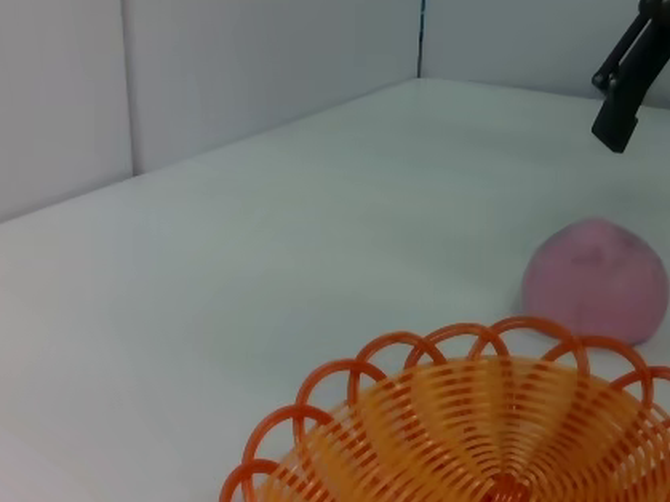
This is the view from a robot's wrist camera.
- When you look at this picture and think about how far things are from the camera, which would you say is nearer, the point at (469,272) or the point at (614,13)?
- The point at (469,272).
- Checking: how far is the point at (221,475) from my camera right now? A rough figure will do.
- 32 centimeters.
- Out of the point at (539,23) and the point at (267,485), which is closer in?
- The point at (267,485).
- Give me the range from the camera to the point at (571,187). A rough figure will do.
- 59 centimeters.
